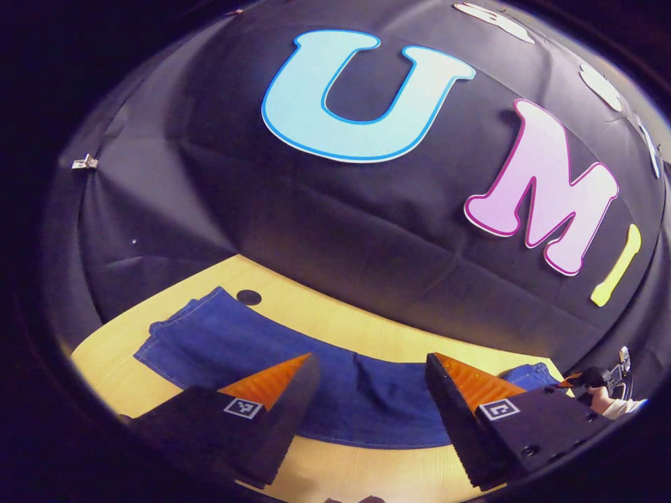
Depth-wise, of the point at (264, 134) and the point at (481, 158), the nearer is the point at (481, 158).
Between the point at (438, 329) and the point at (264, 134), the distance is 609 mm.
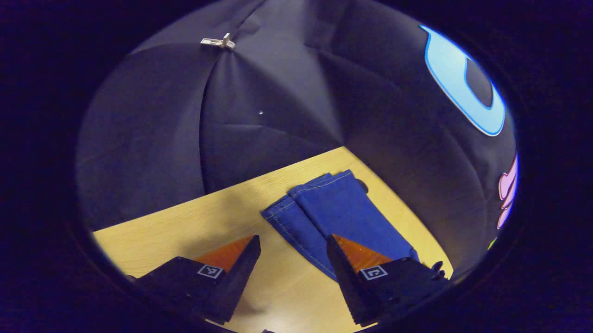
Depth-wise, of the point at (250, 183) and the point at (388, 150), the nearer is the point at (250, 183).
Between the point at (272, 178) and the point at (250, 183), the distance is 46 mm.
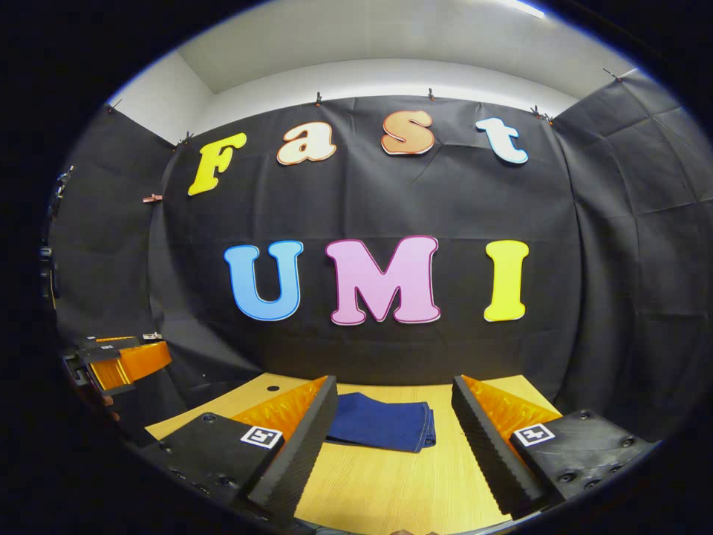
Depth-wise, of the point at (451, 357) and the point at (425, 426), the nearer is the point at (425, 426).
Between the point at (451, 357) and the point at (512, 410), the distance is 774 mm.
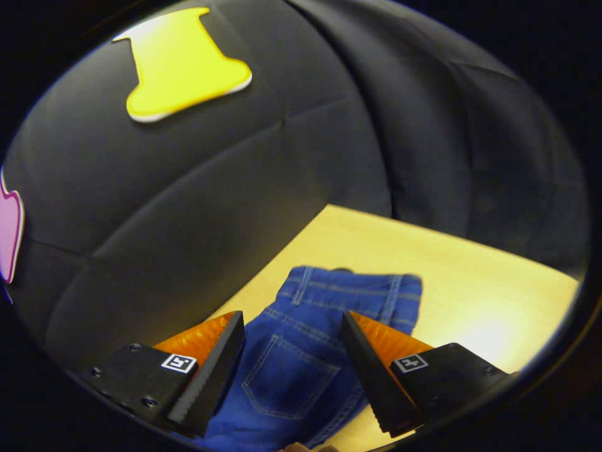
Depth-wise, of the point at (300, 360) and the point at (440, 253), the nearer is the point at (300, 360).
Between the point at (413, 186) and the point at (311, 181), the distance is 313 mm.
